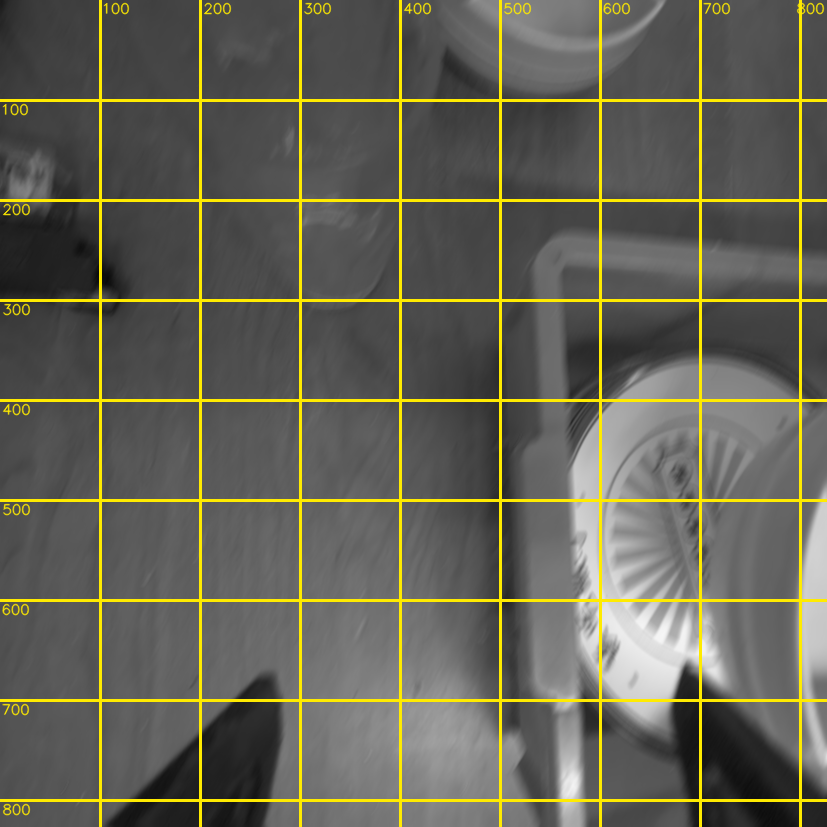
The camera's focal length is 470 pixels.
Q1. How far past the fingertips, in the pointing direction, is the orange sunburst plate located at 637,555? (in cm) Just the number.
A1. 12.9

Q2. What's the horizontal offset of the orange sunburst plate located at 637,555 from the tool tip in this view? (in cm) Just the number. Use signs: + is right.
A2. 8.6

